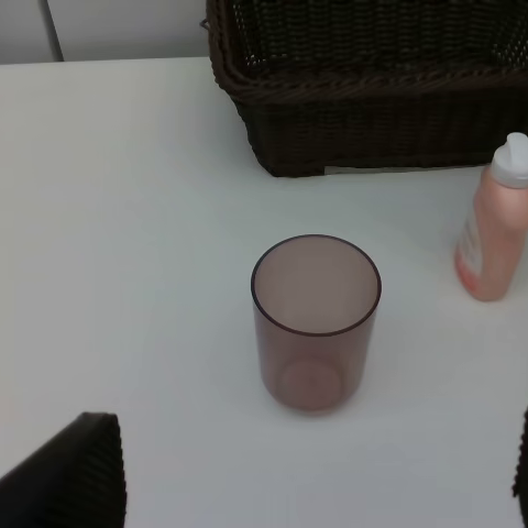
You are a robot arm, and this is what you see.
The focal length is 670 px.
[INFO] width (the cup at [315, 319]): 62 mm.
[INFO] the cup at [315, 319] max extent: 109 mm.
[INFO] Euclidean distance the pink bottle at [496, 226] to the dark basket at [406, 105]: 122 mm.
